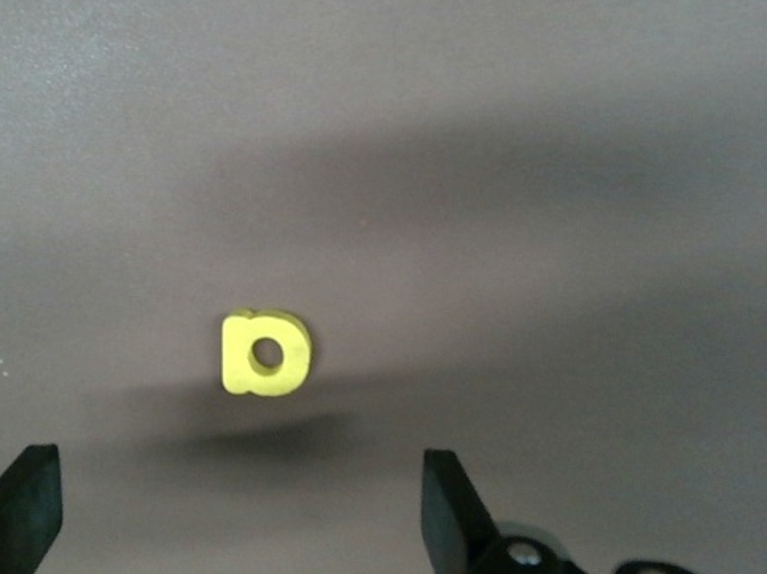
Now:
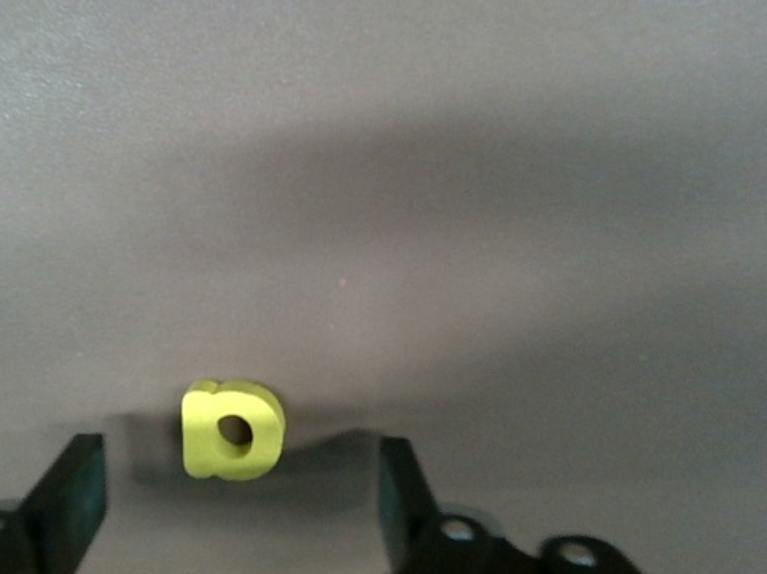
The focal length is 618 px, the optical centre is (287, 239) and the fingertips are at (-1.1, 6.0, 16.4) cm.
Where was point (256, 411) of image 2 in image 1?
[287, 334]
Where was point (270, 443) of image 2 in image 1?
[298, 363]
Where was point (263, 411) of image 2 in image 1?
[293, 334]
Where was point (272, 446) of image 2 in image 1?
[300, 365]
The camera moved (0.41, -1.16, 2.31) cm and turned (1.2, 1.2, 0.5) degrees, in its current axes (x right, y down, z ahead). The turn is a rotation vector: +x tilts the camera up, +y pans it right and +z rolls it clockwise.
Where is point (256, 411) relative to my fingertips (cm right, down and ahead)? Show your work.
In image 1: (287, 334)
Lens distortion: small
With the camera's turn undone = (287, 334) rotated by (-1.2, -1.2, -0.5) degrees = (275, 347)
Shift in y = 347 - 411 = -64 px
Pixels from centre = 347 - 239 = 108 px
Depth = (focal length * move down - pixels from centre * move ahead) / shift = (618 * (-1.16) - 108 * 2.31) / (-64) = (-716.88 - 249.48) / (-64) = -966.36 / (-64) = 15.1 cm
Right of the camera = (x - centre x) * depth / focal length = (256 - 287) * 15.1 / 618 = -0.8 cm
Down from the camera = (y - centre y) * depth / focal length = (411 - 239) * 15.1 / 618 = 4.2 cm
Offset = (right, down, depth) - fingertips = (-0.8, 4.2, 15.1) - (-1.1, 6.0, 16.4) = (0.3, -1.8, -1.3) cm
Would closing now pinch that exact spot? no
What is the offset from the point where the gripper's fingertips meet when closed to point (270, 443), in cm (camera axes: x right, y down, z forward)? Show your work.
In image 1: (298, 363)
Lens distortion: small
With the camera's turn undone = (298, 363) rotated by (-1.2, -1.2, -0.5) degrees = (286, 376)
Shift in y = 376 - 443 = -67 px
Pixels from centre = 376 - 239 = 137 px
Depth = (focal length * move down - pixels from centre * move ahead) / shift = (618 * (-1.16) - 137 * 2.31) / (-67) = (-716.88 - 316.47) / (-67) = -1033.35 / (-67) = 15.4 cm
Right of the camera = (x - centre x) * depth / focal length = (270 - 287) * 15.4 / 618 = -0.4 cm
Down from the camera = (y - centre y) * depth / focal length = (443 - 239) * 15.4 / 618 = 5.1 cm
Offset = (right, down, depth) - fingertips = (-0.4, 5.1, 15.4) - (-1.1, 6.0, 16.4) = (0.7, -0.9, -1.0) cm
Would closing now pinch that exact spot? yes
